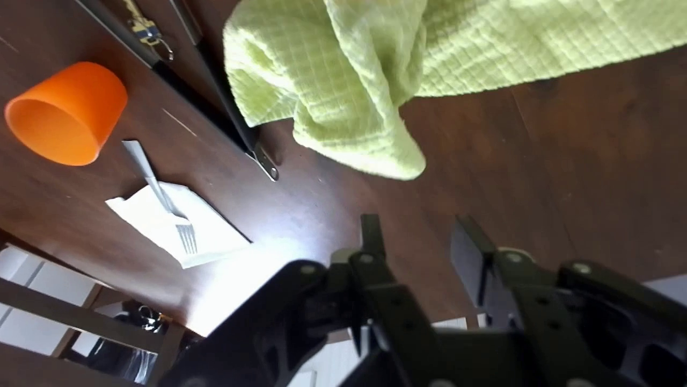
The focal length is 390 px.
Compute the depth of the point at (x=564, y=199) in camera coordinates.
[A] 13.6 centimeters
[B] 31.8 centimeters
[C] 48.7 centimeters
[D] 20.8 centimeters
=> [C] 48.7 centimeters
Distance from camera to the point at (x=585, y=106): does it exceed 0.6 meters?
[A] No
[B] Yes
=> [A] No
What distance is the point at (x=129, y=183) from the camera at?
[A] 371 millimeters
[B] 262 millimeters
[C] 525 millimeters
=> [C] 525 millimeters
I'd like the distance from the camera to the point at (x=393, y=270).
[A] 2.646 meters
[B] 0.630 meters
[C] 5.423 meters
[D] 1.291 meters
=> [B] 0.630 meters
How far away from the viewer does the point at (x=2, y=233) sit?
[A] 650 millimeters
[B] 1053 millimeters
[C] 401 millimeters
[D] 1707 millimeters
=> [A] 650 millimeters
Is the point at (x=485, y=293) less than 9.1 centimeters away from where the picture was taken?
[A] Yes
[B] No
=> [B] No
